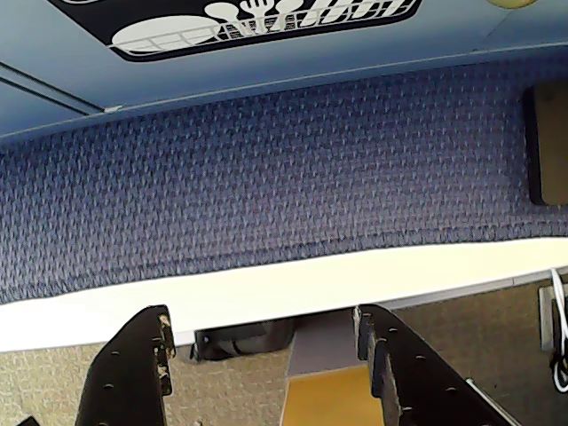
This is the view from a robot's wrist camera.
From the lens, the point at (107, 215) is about 35.1 cm away.
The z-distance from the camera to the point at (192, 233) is 35.1 cm.
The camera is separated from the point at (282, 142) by 34.3 cm.
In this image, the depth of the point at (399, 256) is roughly 35.7 cm.
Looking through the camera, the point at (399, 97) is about 33.9 cm away.
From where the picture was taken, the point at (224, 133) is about 34.3 cm away.
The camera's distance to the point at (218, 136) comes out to 34.4 cm.
